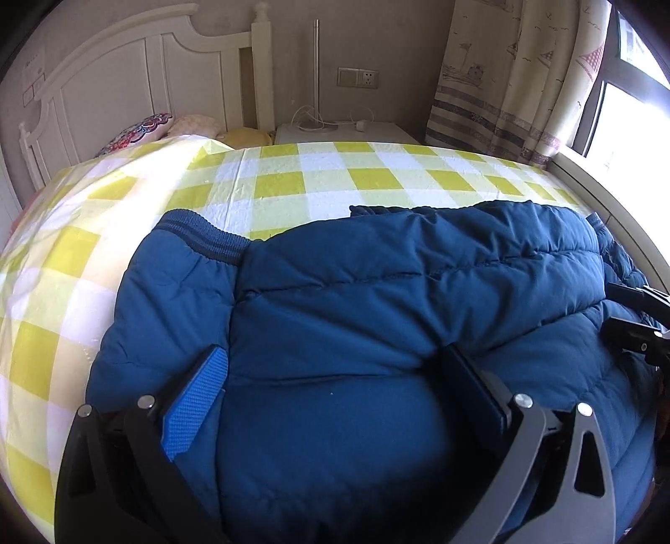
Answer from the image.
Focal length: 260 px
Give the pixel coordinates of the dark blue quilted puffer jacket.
x=377, y=293
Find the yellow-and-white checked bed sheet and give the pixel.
x=292, y=176
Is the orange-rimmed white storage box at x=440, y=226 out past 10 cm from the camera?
I can't answer that: there isn't an orange-rimmed white storage box in the photo.
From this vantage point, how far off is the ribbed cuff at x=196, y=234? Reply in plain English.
Estimated at 15.6 cm.
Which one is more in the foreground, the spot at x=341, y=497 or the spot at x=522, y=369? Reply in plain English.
The spot at x=341, y=497, by the look of it.
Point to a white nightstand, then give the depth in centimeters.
x=339, y=130, 87.2 cm
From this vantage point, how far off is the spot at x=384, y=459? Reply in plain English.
Approximately 8.4 cm.
